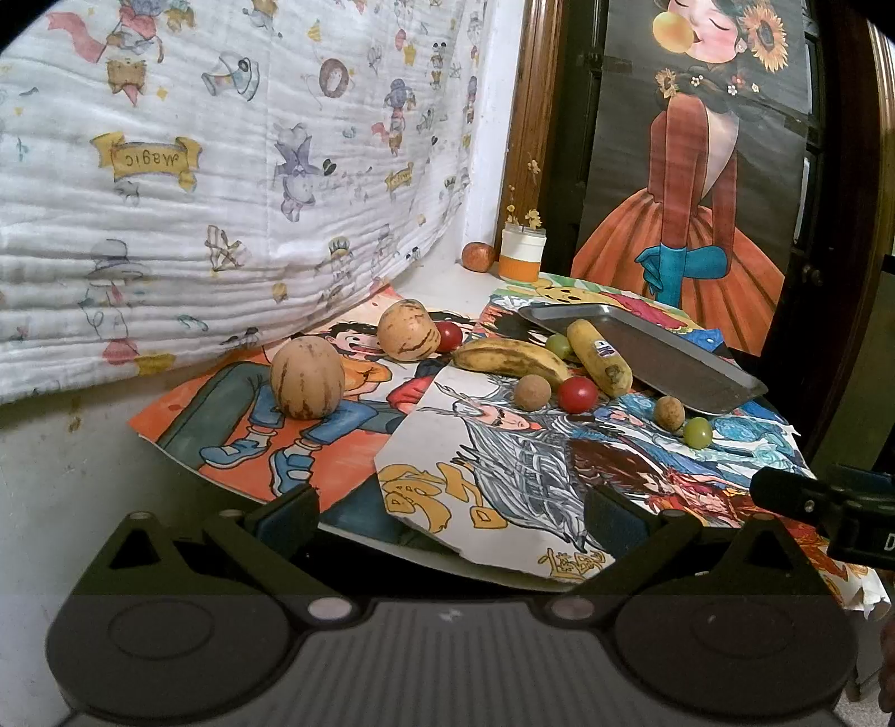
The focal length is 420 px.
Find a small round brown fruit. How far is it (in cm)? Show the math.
Location: (532, 390)
Endpoints: (523, 410), (540, 376)
Apparent span = √((540 - 523)² + (410 - 376)²) = 38 px
Real span ≈ 2.8 cm
Distance = focal length × real span / apparent span = 420 × 2.8 / 38 = 30.9 cm
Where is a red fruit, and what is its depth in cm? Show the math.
Location: (576, 395)
Endpoints: (577, 376), (577, 413)
Apparent span = 413 - 376 = 37 px
Real span ≈ 2.8 cm
Distance = focal length × real span / apparent span = 420 × 2.8 / 37 = 31.8 cm
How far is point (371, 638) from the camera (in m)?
0.051
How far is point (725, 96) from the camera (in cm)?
68.2
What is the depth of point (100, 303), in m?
0.154
